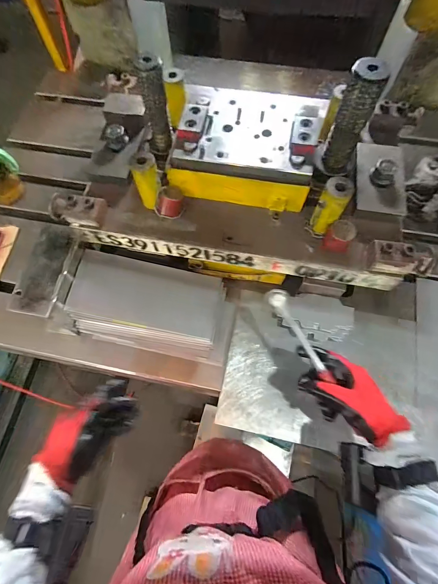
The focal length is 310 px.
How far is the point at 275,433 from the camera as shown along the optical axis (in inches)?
21.02

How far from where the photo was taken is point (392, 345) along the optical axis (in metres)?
0.585

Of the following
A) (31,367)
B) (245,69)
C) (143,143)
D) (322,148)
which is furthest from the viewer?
(31,367)

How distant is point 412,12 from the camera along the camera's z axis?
0.255 metres

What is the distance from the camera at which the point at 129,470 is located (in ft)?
4.248

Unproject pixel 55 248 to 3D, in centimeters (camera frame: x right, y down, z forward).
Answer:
(-28.0, -7.5, 52.3)

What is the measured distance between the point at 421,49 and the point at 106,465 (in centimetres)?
168.6

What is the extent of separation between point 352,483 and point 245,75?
1.384 meters

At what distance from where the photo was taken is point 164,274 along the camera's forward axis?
0.607 m

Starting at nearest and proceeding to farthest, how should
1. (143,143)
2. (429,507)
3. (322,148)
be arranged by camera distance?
(429,507) → (322,148) → (143,143)

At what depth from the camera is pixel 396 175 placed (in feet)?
1.793

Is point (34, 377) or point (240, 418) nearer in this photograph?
point (240, 418)

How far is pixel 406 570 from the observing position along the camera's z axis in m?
0.324

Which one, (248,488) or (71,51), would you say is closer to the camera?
(248,488)

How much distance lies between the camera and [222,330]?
0.595m

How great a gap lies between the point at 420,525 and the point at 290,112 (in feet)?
1.931

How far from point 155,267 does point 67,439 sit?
323 millimetres

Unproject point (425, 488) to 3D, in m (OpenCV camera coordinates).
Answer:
(0.228, 0.218, 0.349)

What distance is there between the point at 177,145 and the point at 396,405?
1.927 feet

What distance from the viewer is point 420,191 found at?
26.53 inches

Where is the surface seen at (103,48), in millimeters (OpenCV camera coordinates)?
(-315, -667, 839)

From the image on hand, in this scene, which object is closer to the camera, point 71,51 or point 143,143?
point 143,143

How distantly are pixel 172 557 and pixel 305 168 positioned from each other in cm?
49.6
